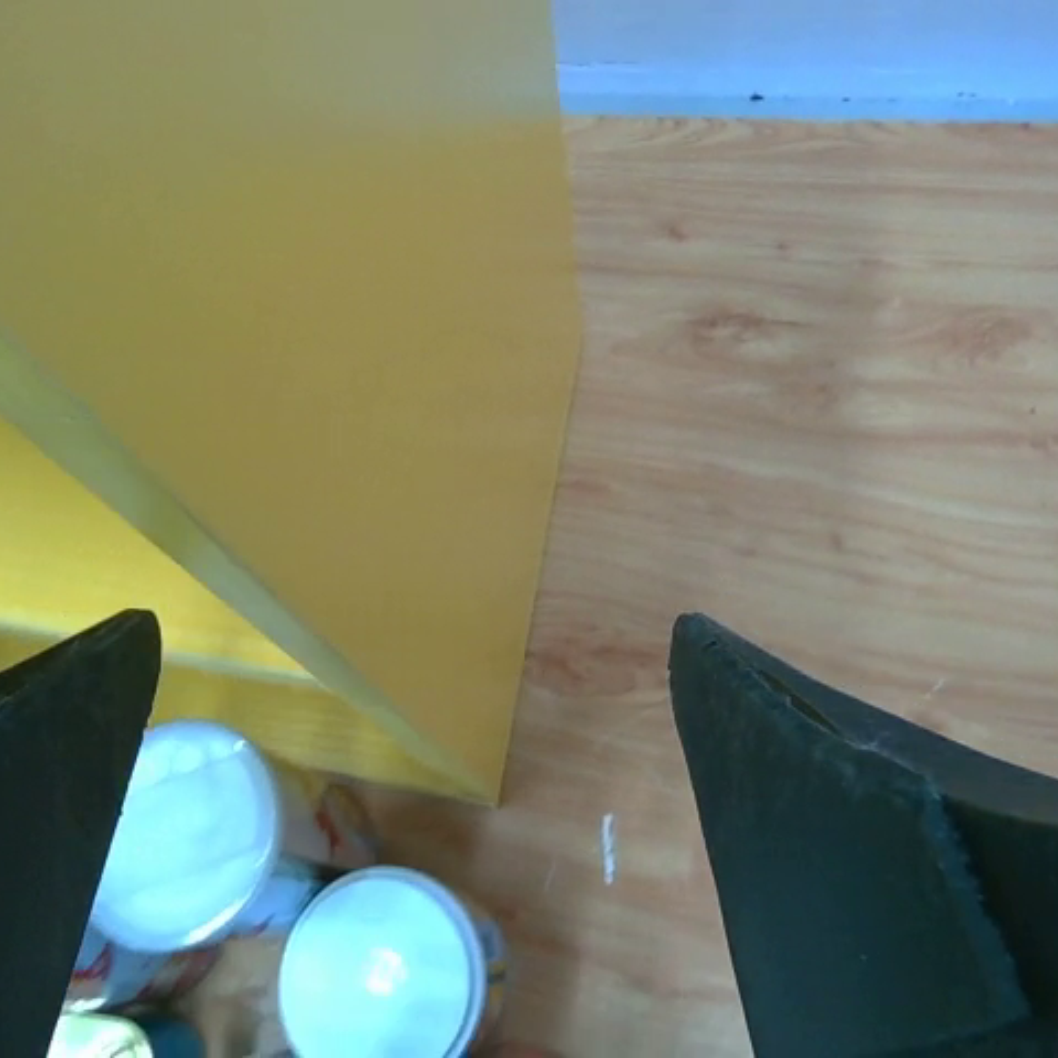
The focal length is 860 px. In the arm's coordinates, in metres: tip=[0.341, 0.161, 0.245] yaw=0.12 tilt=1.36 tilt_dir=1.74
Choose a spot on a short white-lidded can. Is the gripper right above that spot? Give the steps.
Short white-lidded can: at (393, 959)
Going straight down, the gripper lands at: (542, 833)
Gap right in the picture: about -0.042 m
Gap up in the picture: about -0.047 m
Picture right, in the arm's axes = (cos(yaw), sin(yaw)) = (cos(0.12), sin(0.12)) = (0.993, 0.120)
Picture up, in the arm's axes = (-sin(yaw), cos(yaw)) = (-0.120, 0.993)
Move = gap right * picture right + gap up * picture up = -0.042 * (0.993, 0.120) + (-0.047) * (-0.120, 0.993) = (-0.036, -0.052) m
Goal = tip + move = (0.341, 0.161) + (-0.036, -0.052) = (0.305, 0.109) m
Distance to move = sqrt((-0.036)^2 + (-0.052)^2) = 0.063 m
Lined up (within 0.02 m)? 0.063 >= 0.02, so no
